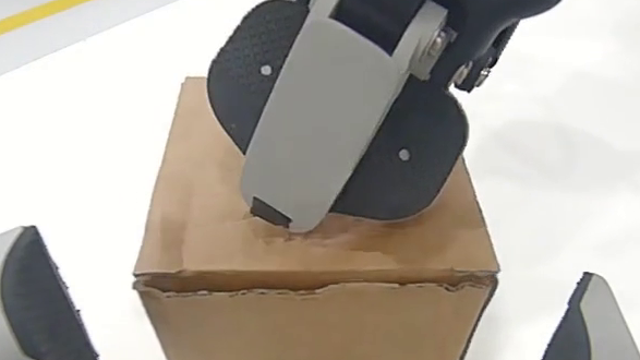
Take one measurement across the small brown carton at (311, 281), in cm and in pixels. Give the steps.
Actual size ≈ 8.2 cm
Opposite edges: (143, 237), (477, 326)
Size in the image = √((477 − 143)² + (326 − 237)²) = 346 px
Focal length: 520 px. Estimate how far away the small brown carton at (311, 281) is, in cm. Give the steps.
Depth = focal length × actual size ÷ size in the image = 520 × 8.2 ÷ 346 = 12.3 cm
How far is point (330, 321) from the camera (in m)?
0.12
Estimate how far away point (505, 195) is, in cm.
24.7
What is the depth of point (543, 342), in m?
0.20
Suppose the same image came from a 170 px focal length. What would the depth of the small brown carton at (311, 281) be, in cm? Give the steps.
Depth = focal length × actual size ÷ size in the image = 170 × 8.2 ÷ 346 = 4.0 cm
